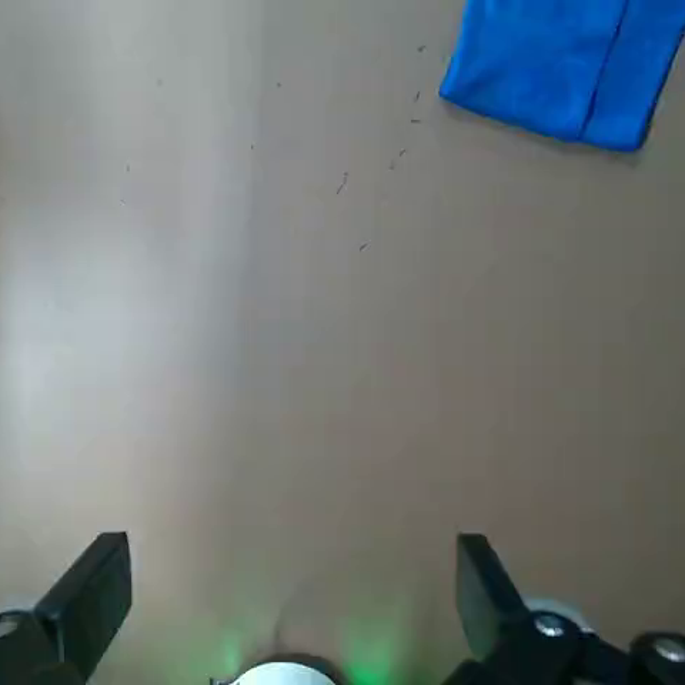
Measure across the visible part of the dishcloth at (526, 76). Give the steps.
True span: about 17.9 cm
Edges: (445, 76), (667, 76)
Span in pixels = 667 - 445 = 222 px
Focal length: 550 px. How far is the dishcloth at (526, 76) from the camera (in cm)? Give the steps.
Depth = focal length * true span / span in pixels = 550 * 17.9 / 222 = 44.3 cm
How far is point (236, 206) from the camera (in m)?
0.499
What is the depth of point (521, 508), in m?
0.581
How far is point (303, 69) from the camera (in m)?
0.460
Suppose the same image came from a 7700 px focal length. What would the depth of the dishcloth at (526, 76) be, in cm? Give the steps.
Depth = focal length * true span / span in pixels = 7700 * 17.9 / 222 = 620.9 cm
